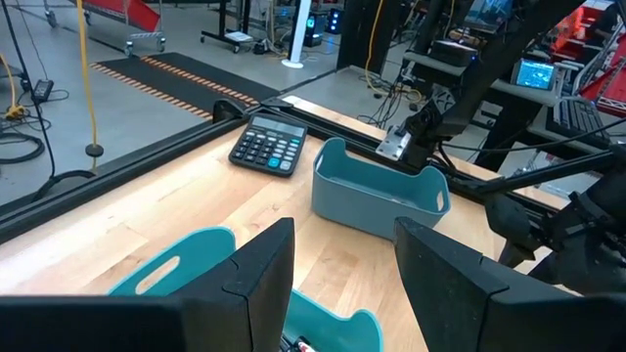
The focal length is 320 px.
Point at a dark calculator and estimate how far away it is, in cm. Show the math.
Location: (268, 147)
Opposite edges: (241, 135), (299, 152)
Span in the image = sqrt((299 - 241)^2 + (152 - 135)^2) = 60 px
Actual span: about 11.6 cm
Depth = focal length * actual span / span in the image = 320 * 11.6 / 60 = 61.9 cm
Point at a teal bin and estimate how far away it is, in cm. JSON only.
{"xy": [366, 195], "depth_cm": 43.2}
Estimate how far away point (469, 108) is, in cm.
54.8
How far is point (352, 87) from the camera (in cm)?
382.9
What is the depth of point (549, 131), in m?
0.892
